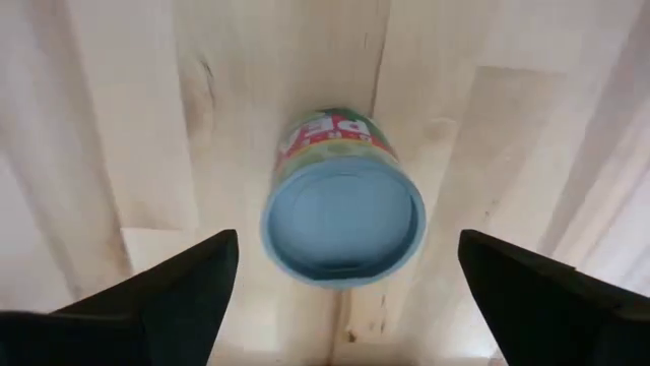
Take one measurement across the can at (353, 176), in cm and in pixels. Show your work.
Real size ≈ 7.8 cm
Endpoints: (328, 285), (367, 117)
Size in the image = sqrt((367 - 328)^2 + (285 - 117)^2) = 172 px
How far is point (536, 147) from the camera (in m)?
0.174
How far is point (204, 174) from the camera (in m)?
0.171
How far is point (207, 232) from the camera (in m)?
0.190
